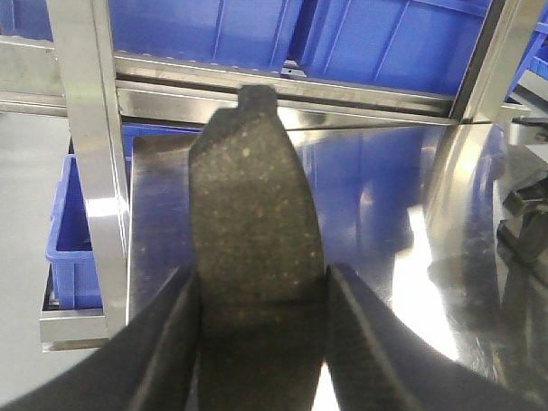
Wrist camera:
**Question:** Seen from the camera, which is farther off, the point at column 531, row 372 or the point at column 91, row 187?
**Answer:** Seen from the camera, of the point at column 531, row 372 and the point at column 91, row 187 the further one is the point at column 91, row 187.

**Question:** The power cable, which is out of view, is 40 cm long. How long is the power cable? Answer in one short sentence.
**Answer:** The power cable is 40 cm long.

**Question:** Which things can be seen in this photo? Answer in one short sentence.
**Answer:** Blue plastic bins, metal rails, a shiny metal surface and dark gripper parts are in view.

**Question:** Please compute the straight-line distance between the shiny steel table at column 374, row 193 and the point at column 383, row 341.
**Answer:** The Euclidean distance from the shiny steel table at column 374, row 193 to the point at column 383, row 341 measures 50.9 cm.

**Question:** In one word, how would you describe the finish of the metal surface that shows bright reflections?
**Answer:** Shiny

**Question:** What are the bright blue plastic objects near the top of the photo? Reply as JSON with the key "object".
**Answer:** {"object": "bins"}

